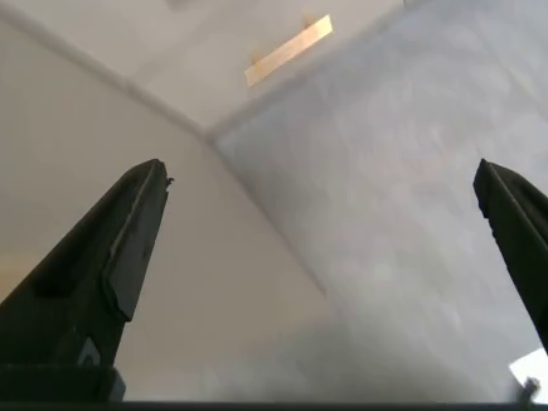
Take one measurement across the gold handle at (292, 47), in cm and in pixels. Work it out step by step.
Actual span ≈ 15.6 cm
Opposite edges: (246, 79), (331, 21)
Apparent span = √((331 - 246)² + (79 - 21)²) = 103 px
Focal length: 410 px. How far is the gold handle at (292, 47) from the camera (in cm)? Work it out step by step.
Distance = focal length × actual span / apparent span = 410 × 15.6 / 103 = 62.1 cm
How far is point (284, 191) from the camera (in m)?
0.796
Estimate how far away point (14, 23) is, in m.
0.411
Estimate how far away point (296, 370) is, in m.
0.711
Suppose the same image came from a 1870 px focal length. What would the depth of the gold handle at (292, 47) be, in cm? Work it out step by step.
Distance = focal length × actual span / apparent span = 1870 × 15.6 / 103 = 283.2 cm
